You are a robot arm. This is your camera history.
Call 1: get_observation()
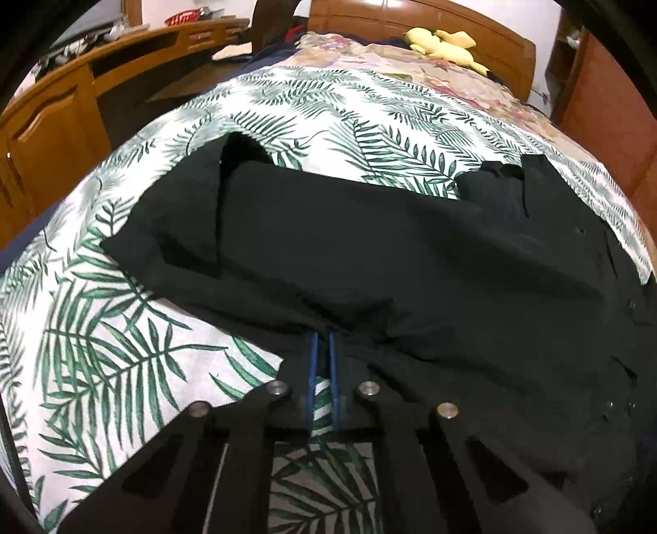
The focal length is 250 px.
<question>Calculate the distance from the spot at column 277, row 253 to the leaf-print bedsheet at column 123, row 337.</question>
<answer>Around 0.100 metres.</answer>
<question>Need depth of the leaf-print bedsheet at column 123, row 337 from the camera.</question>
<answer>Around 0.102 metres.</answer>
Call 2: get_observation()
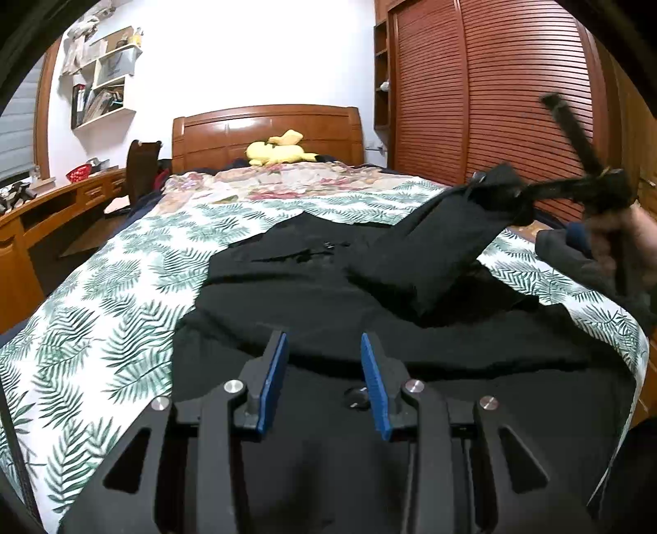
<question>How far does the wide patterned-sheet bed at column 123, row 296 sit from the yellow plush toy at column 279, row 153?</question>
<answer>Around 1.461 metres.</answer>
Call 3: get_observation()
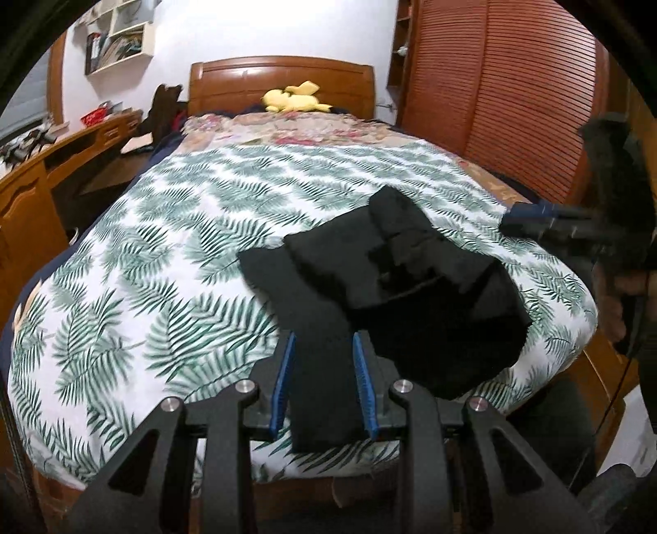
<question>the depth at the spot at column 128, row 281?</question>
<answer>Around 0.286 metres.</answer>
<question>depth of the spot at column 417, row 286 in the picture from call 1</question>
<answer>Around 0.119 metres.</answer>
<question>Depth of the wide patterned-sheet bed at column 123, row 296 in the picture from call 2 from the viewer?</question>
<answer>Around 0.319 metres.</answer>
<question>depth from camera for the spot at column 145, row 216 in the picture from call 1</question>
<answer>Around 0.116 metres.</answer>
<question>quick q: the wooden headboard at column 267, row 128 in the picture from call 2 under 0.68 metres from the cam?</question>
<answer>No.</answer>
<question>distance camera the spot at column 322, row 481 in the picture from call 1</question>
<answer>Around 0.083 metres.</answer>
